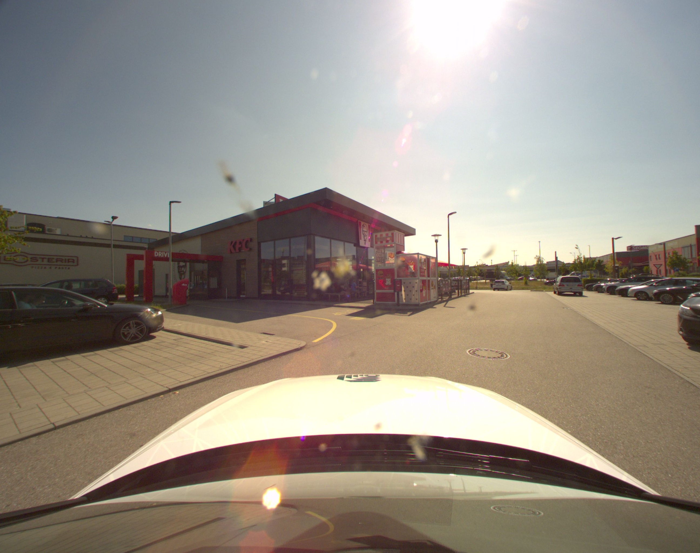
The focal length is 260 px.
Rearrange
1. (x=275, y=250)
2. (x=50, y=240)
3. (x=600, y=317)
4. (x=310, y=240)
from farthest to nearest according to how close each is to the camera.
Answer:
(x=50, y=240) > (x=275, y=250) > (x=310, y=240) > (x=600, y=317)

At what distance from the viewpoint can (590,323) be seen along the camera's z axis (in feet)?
28.9

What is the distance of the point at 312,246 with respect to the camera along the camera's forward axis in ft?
53.6

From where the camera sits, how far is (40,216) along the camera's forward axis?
103ft

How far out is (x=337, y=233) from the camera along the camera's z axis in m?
18.3

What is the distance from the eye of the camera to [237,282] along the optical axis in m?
20.2

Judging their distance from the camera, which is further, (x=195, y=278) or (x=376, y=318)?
(x=195, y=278)

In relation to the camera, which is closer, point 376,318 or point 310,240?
point 376,318

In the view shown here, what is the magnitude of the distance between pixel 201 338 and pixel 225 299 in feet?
48.0

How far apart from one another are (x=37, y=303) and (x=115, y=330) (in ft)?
5.30

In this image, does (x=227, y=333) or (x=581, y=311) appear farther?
(x=581, y=311)

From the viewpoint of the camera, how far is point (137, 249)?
36.2 metres

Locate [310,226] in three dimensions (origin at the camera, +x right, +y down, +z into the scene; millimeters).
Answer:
(-2755, -2951, 16160)

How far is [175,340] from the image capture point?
22.0 ft

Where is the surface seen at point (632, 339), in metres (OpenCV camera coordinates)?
(6.82, 1.57, 6.44)

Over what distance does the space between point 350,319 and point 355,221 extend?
12.1 metres

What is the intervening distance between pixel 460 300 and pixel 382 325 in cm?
1053

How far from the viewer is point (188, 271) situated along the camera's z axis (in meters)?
24.3

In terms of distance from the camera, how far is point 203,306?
14.5 metres

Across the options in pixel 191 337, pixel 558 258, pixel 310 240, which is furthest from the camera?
pixel 558 258

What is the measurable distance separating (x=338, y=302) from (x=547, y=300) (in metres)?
13.6

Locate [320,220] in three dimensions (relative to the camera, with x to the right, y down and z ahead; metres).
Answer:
(-2.22, -3.43, 16.82)

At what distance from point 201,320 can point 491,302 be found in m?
15.1
